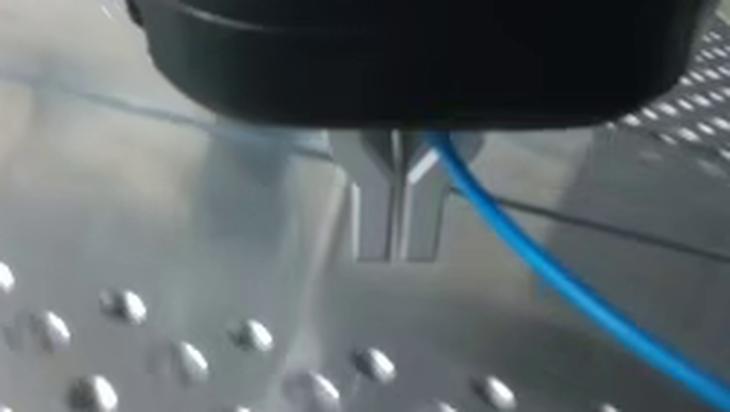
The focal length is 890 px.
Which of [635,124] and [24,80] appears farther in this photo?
[635,124]

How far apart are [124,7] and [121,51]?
0.106 ft

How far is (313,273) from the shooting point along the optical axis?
159 mm

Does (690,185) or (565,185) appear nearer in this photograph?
(565,185)

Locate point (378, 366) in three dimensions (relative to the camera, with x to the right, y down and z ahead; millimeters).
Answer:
(2, 26, 141)

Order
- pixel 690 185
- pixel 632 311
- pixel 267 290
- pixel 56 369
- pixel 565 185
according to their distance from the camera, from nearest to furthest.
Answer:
pixel 56 369, pixel 267 290, pixel 632 311, pixel 565 185, pixel 690 185

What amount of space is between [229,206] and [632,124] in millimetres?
159

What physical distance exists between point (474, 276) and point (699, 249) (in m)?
0.072

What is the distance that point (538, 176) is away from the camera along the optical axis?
227 mm

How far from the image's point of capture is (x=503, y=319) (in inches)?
6.46

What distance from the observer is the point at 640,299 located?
18.7 centimetres

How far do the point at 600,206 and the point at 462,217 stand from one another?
46mm

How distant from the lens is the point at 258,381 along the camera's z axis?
0.131 meters

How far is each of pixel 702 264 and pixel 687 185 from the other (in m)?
0.047

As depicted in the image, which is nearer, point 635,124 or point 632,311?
point 632,311

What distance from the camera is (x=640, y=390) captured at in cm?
15.7

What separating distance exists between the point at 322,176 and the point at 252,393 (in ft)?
0.240

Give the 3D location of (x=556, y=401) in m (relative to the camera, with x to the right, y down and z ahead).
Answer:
(0.031, 0.032, 0.147)

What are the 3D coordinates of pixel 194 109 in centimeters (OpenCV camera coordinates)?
(-3.9, -2.2, 20.3)

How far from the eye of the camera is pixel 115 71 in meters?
0.208

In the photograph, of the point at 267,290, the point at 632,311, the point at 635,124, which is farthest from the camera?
the point at 635,124

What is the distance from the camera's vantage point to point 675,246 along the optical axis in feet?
0.706

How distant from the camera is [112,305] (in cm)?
13.6
